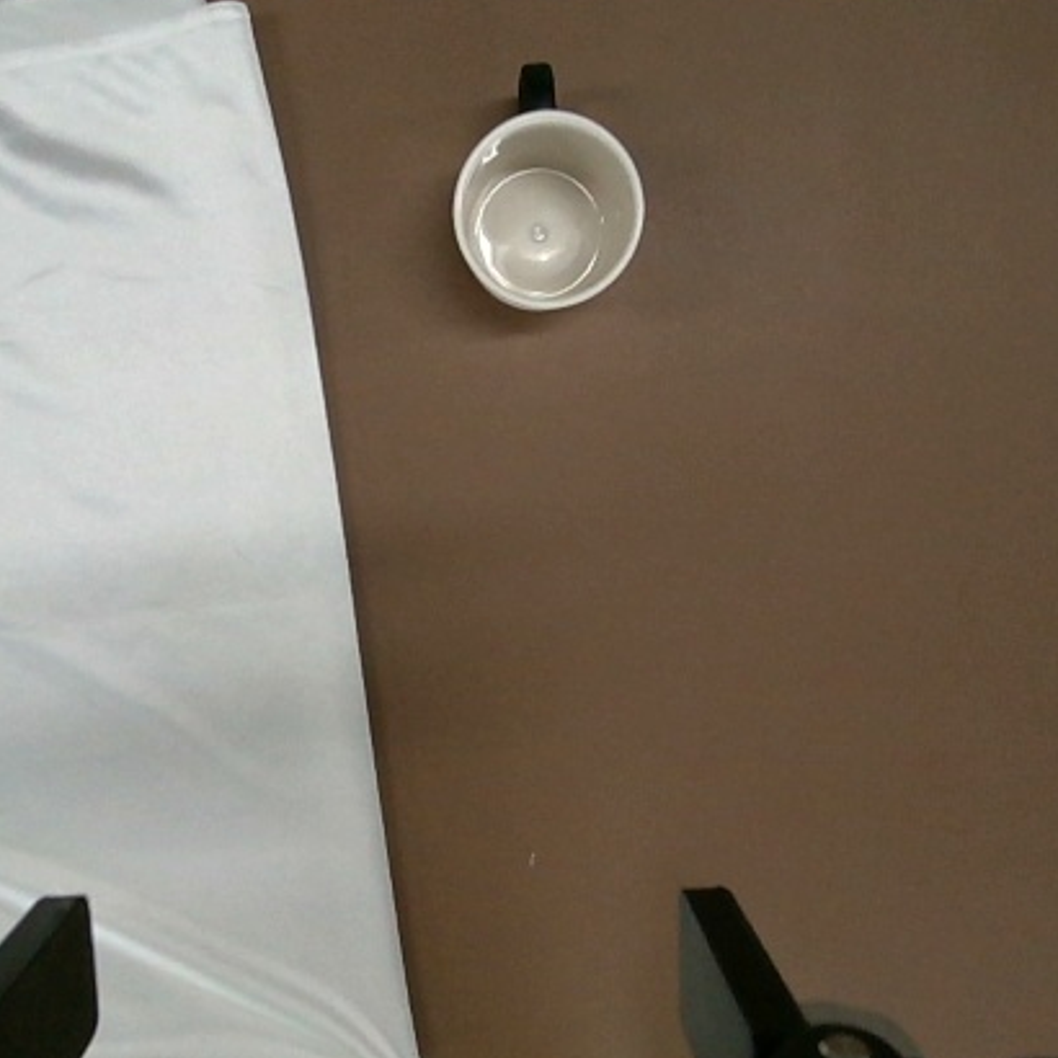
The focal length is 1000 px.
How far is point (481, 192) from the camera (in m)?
0.545
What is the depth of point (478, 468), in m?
0.598
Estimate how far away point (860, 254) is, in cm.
57.1
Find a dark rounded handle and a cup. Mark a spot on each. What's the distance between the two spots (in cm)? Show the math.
Dark rounded handle: pixel (538, 94), depth ≈ 52.9 cm
Cup: pixel (548, 192), depth ≈ 56.2 cm
Offset in the image plane ≈ 4.2 cm
Depth offset = 56.2 − 52.9 = 3.3 cm
Total distance = √(offset in the image plane² + depth offset²) = √(4.2² + 3.3²) = 5.3 cm
